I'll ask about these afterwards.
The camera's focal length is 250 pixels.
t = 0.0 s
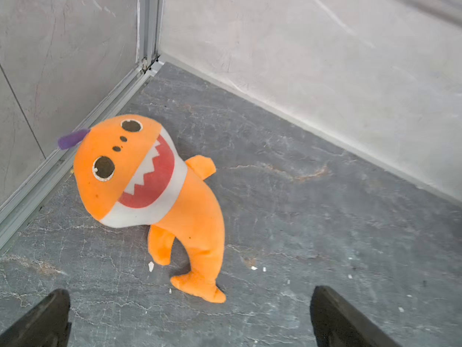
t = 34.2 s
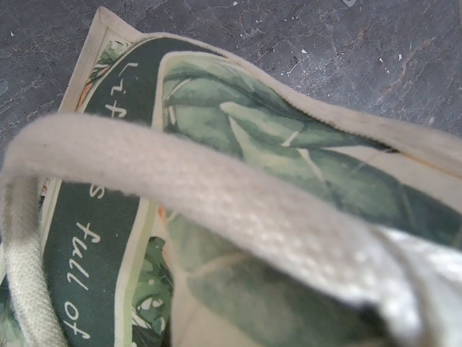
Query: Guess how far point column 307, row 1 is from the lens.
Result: I'd say 37.7 centimetres.
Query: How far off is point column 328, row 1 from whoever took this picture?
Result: Roughly 39.4 centimetres from the viewpoint.
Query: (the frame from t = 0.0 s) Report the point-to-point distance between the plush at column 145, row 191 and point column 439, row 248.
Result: Best guess: 46.5 centimetres.
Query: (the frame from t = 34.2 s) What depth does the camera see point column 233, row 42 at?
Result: It's about 32.8 centimetres away.
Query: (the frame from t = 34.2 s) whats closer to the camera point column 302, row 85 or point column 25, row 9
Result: The closer one is point column 25, row 9.
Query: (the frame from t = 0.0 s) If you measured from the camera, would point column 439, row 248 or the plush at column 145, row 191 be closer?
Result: The nearer one is the plush at column 145, row 191.
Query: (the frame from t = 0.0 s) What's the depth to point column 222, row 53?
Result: The depth is 45.6 centimetres.
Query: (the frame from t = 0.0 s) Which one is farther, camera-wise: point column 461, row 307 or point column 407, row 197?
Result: Point column 407, row 197 is farther.
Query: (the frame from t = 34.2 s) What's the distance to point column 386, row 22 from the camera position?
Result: Estimated at 45.2 centimetres.
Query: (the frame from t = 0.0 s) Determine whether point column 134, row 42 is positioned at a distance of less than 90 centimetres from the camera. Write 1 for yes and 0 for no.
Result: 1
